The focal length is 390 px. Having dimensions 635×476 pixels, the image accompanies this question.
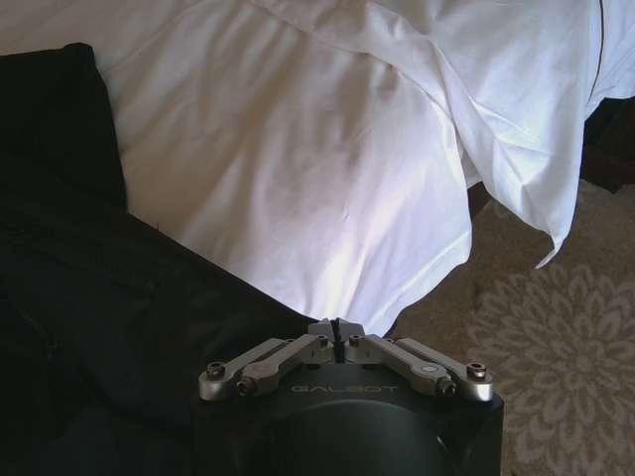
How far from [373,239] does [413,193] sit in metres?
0.063

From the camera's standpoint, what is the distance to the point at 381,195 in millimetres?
347

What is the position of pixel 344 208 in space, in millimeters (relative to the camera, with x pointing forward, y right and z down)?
(333, 28, -28)

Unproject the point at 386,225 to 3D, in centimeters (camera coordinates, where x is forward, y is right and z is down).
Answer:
(35.0, 6.7, -1.4)

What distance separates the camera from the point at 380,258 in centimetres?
34.8

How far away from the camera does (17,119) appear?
408 millimetres

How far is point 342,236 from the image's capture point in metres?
0.325

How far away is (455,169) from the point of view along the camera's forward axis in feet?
1.284

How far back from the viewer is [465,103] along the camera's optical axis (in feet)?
1.279

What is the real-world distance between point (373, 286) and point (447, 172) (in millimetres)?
140

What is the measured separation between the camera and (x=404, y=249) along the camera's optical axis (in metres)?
0.364

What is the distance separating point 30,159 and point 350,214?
322mm

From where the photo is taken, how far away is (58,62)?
0.435 meters

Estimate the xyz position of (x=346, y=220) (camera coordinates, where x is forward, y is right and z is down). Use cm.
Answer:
(33.1, 2.9, -1.7)

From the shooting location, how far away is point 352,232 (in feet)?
1.086
